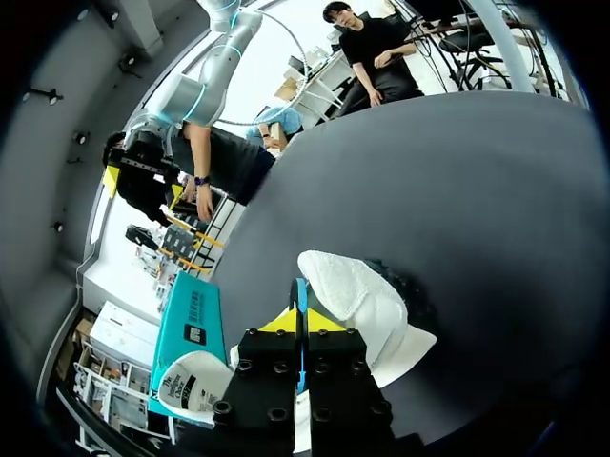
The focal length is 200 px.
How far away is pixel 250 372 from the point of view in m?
0.060

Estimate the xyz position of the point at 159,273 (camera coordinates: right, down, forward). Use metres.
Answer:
(-2.433, 0.688, 2.736)

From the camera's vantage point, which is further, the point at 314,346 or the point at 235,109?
the point at 235,109

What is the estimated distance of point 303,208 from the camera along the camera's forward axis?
41.7cm

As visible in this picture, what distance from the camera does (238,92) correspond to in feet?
7.927

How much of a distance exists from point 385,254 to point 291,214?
27.9cm

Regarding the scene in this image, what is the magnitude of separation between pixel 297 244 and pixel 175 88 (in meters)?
0.425

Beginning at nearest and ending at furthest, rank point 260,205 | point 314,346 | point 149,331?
point 314,346 < point 260,205 < point 149,331

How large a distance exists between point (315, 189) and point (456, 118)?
307 mm

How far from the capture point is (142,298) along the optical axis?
8.024 feet

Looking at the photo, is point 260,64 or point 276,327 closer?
point 276,327

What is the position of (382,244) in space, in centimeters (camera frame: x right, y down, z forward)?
(9.0, 1.3, 21.7)

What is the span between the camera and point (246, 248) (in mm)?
596

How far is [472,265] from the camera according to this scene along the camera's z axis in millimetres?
123

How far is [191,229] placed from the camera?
202.5cm

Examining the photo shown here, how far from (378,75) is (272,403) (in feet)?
4.933

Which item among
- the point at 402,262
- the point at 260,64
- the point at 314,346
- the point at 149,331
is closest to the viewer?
the point at 314,346

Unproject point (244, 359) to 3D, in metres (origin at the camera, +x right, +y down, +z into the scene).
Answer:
(-0.023, 0.050, 0.066)

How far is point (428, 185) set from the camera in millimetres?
195

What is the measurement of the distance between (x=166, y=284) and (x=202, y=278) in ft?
2.260

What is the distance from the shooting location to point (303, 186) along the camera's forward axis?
47.2 centimetres

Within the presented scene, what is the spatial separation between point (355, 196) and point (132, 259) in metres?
3.793
